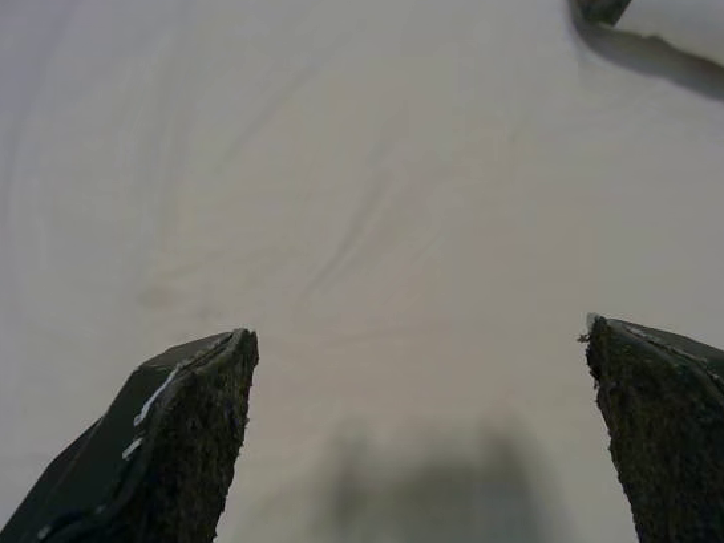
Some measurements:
Which is nearest the camera out of pixel (598, 355) and pixel (437, 44)? Tell me briefly.
Of pixel (598, 355) and pixel (437, 44), the lower depth value goes to pixel (598, 355).

How long would a straight line from pixel (47, 235) to pixel (712, 355) be (millimeters)? Tell me briefly.
Measured in 3D, the distance from pixel (47, 235) to pixel (712, 355) is 393 millimetres.

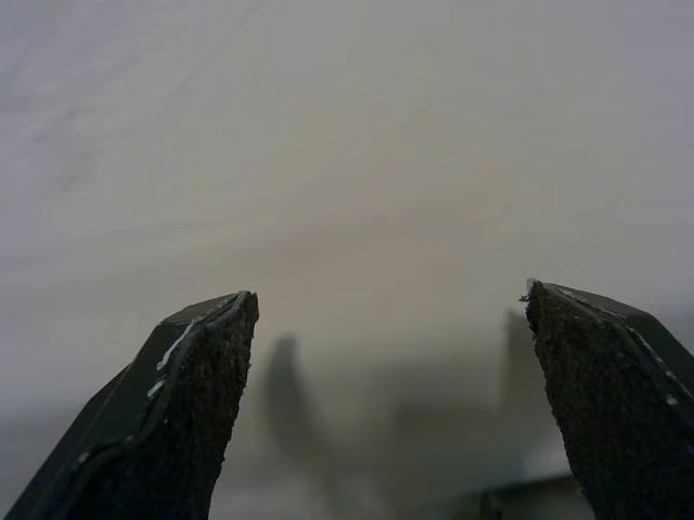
Which is nearest the camera out of pixel (601, 378) and pixel (336, 473)? Tell me briefly.
Of pixel (601, 378) and pixel (336, 473), the lower depth value goes to pixel (601, 378).

How long would a straight line from pixel (108, 392) to pixel (336, 473) be (millimeters)? Tell me briefly.
Measured in 3D, the distance from pixel (108, 392) to pixel (336, 473) is 76 millimetres.

